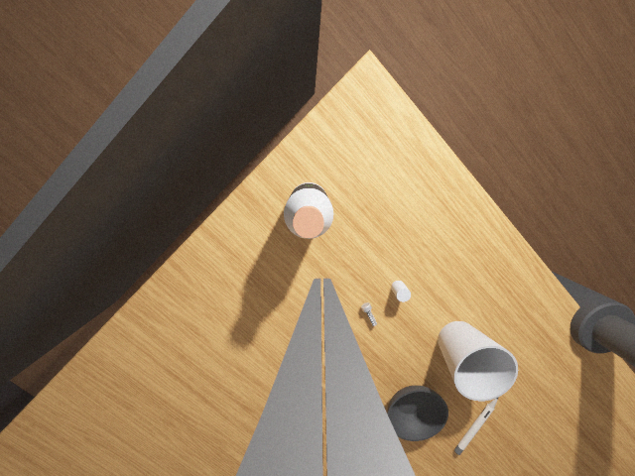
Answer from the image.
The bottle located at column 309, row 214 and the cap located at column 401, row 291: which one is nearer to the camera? bottle
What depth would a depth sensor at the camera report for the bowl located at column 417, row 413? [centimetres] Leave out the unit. 53.4
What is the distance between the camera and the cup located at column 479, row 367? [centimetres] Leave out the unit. 47.3
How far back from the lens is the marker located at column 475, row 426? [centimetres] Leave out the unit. 53.8
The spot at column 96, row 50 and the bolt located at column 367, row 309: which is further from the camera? spot at column 96, row 50
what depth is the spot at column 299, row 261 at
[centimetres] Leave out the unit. 46.5
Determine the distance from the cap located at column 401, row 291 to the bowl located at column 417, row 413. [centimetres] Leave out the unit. 24.9
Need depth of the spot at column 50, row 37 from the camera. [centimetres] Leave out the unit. 97.6
